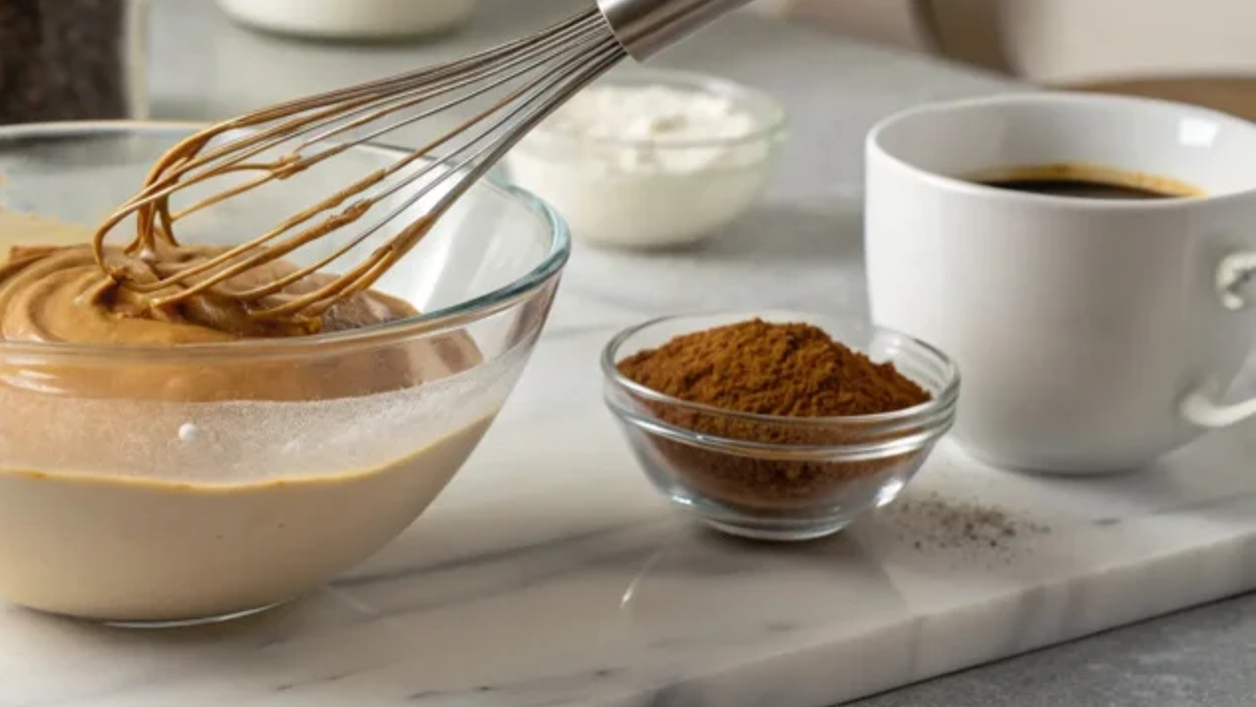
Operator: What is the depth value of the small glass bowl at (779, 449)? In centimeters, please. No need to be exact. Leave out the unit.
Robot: 88
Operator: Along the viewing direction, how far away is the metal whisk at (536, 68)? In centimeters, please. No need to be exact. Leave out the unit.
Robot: 87
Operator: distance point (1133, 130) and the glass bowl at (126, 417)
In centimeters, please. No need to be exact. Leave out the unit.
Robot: 32
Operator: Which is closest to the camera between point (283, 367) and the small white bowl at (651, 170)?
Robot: point (283, 367)
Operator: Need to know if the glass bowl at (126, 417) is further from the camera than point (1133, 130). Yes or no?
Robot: no
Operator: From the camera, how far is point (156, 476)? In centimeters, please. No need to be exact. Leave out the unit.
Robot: 81
